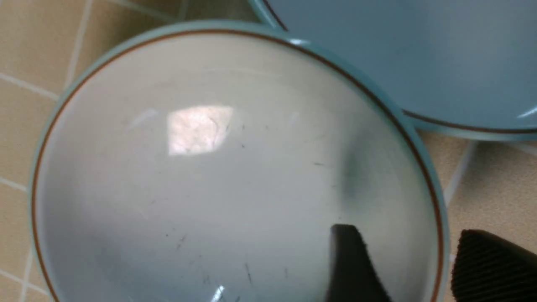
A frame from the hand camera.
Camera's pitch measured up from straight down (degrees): 14°
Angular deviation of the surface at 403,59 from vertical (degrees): 74°
